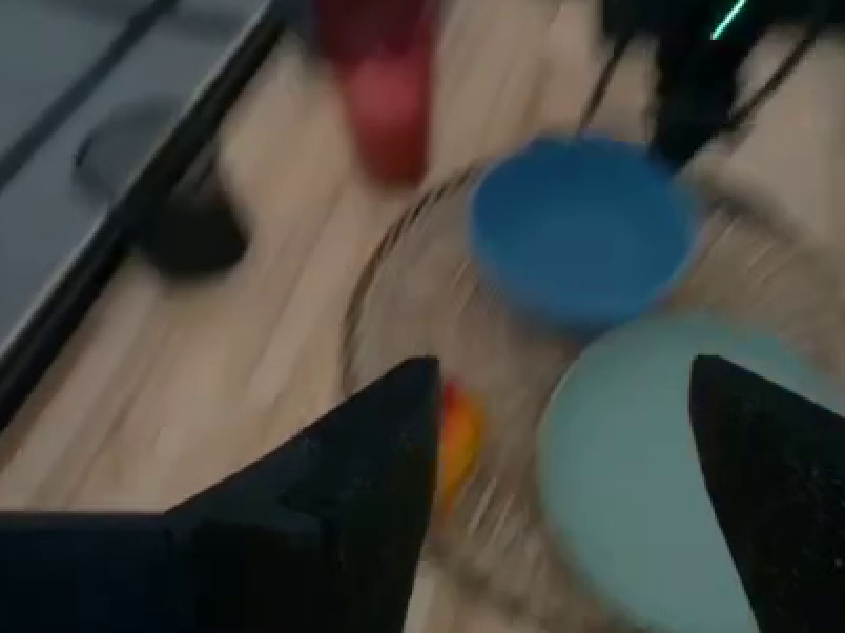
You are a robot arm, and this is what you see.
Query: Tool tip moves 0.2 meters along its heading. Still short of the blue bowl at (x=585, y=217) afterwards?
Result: yes
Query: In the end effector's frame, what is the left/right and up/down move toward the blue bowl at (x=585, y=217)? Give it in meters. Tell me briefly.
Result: Shift 0.040 meters to the right and 0.081 meters down.
